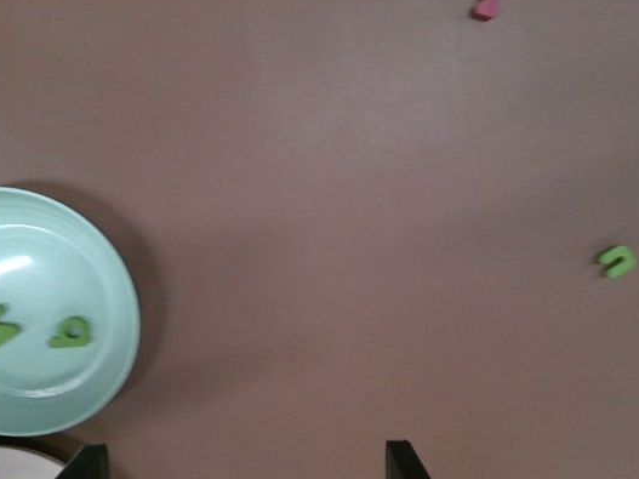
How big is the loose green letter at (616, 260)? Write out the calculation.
Physical size ≈ 2.7 cm
Edges: (608, 246), (623, 273)
Apparent size = √((623 − 608)² + (273 − 246)²) = 31 px
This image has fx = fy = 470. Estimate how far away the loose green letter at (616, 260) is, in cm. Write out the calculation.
Depth = focal length × physical size ÷ apparent size = 470 × 2.7 ÷ 31 = 40.9 cm
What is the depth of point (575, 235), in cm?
39.2
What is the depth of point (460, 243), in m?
0.39
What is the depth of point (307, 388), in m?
0.41
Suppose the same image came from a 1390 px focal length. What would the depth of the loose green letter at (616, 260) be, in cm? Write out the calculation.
Depth = focal length × physical size ÷ apparent size = 1390 × 2.7 ÷ 31 = 121.1 cm
